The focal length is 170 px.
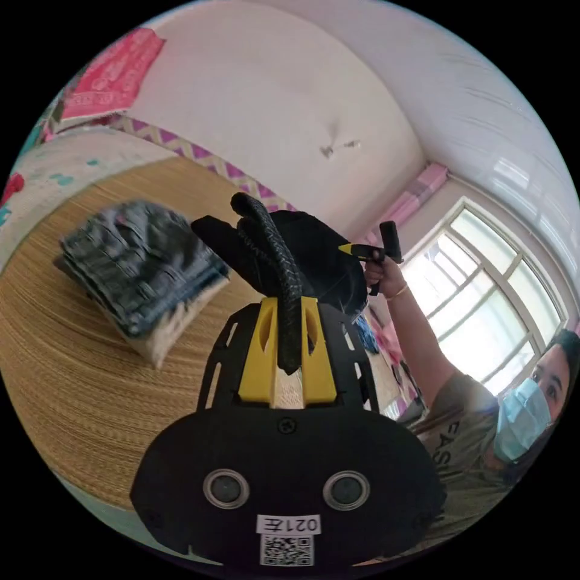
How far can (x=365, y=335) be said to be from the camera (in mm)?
2283

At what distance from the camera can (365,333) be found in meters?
2.308

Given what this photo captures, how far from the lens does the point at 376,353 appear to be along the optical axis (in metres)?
2.284

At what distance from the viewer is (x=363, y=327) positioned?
2.401m
